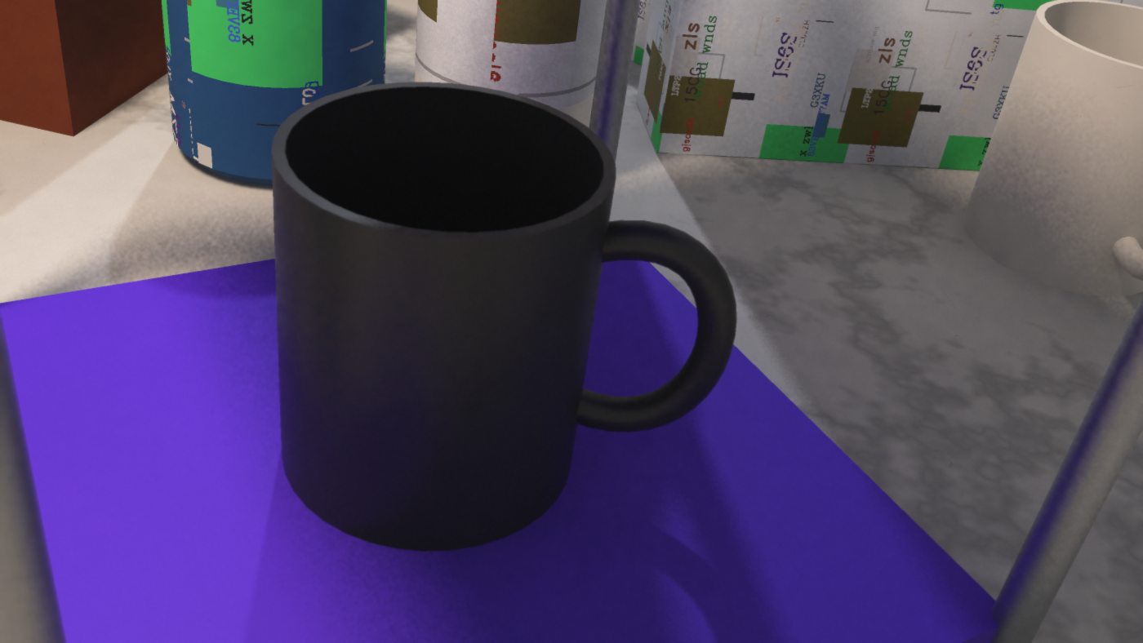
the mug near (455,324) distance from lens (metres) = 0.253
the surface at (265,121) distance from viewpoint (metres) = 0.434
the surface at (366,587) observed depth (metres) = 0.280
closer to camera (the surface at (575,538) vs the surface at (803,206)) = surface at (575,538)
